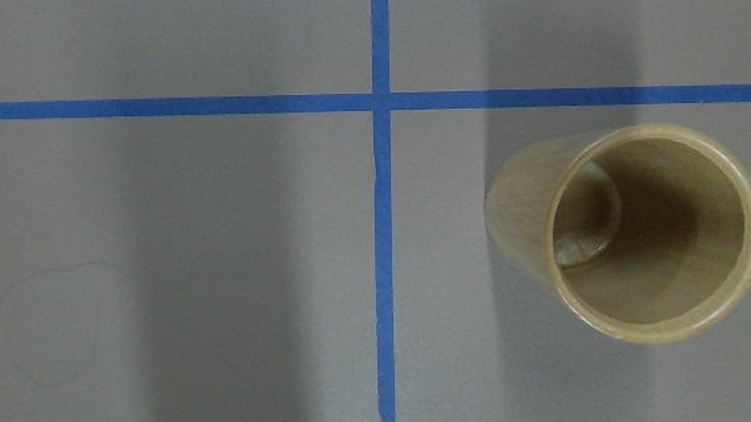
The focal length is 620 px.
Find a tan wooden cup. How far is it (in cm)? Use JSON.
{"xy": [645, 232], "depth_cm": 31.6}
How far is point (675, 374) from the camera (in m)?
0.358
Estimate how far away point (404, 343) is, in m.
0.358
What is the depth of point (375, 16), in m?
0.347
